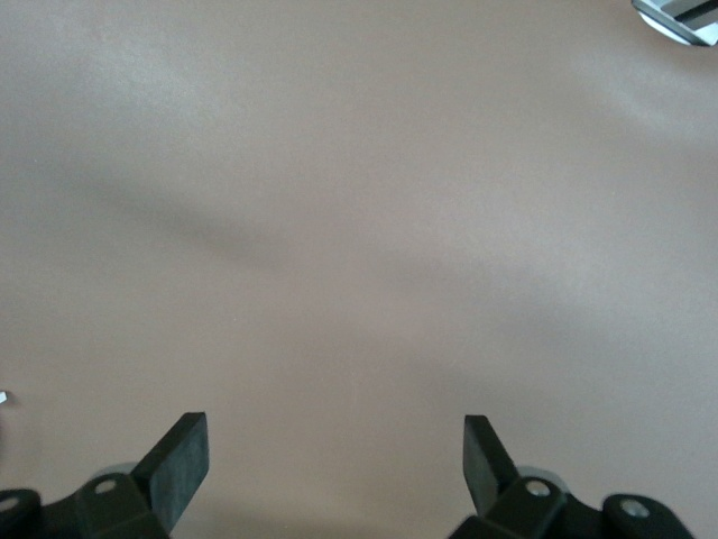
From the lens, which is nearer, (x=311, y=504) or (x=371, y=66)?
(x=371, y=66)

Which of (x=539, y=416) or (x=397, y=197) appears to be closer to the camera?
(x=397, y=197)

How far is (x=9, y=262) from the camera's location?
0.363 m

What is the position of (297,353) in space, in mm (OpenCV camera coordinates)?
(-59, 72, 397)

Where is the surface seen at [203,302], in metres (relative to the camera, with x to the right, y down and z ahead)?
(-0.140, 0.025, 0.382)

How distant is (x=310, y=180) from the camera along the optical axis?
0.366 meters

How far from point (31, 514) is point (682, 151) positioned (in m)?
0.487

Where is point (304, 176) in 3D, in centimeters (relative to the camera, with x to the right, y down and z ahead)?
(-4.9, -8.2, 36.6)

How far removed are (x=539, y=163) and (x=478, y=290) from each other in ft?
0.402

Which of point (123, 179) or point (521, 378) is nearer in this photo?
point (123, 179)

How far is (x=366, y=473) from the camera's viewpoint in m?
0.429

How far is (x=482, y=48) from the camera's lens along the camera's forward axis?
354 millimetres

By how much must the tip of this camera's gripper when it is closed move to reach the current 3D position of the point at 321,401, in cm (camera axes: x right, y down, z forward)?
(-2.8, 5.7, 24.5)

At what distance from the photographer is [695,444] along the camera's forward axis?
0.449m

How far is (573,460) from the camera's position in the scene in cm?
44.3

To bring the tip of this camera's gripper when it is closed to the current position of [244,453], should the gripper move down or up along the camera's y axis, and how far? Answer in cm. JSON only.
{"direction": "down", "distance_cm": 10.9}

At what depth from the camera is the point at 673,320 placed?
1.368 ft

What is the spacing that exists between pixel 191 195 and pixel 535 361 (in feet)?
1.139

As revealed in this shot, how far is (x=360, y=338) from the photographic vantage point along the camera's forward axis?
39.9 centimetres

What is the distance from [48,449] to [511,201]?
47.9 centimetres

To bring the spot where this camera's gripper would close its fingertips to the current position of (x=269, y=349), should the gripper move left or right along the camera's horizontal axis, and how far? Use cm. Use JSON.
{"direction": "left", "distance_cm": 7.4}

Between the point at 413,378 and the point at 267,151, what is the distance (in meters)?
0.243

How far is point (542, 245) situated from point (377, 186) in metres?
0.159

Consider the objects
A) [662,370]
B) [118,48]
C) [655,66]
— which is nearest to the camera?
[118,48]

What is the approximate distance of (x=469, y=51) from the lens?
35.4 cm

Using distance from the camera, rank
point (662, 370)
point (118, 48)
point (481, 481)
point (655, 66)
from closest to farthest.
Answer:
point (481, 481) < point (118, 48) < point (655, 66) < point (662, 370)

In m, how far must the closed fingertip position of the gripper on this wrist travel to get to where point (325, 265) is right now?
0.230
